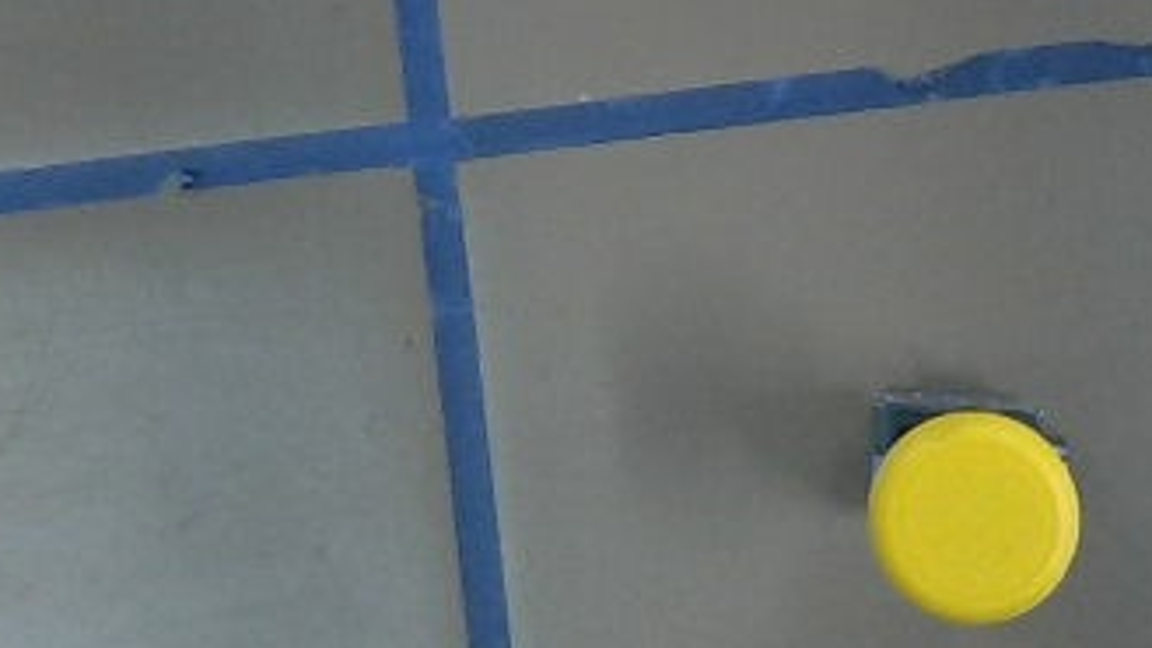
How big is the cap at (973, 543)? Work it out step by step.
Physical span ≈ 3.8 cm
Edges: (973, 411), (973, 621)
Apparent span = 621 − 411 = 210 px
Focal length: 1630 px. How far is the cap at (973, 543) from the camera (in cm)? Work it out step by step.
Distance from the camera = focal length × physical span ÷ apparent span = 1630 × 3.8 ÷ 210 = 29.5 cm
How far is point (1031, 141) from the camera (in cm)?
37.3
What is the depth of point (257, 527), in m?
0.376
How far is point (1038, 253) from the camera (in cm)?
37.3
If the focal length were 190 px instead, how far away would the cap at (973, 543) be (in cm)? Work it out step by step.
Distance from the camera = focal length × physical span ÷ apparent span = 190 × 3.8 ÷ 210 = 3.4 cm
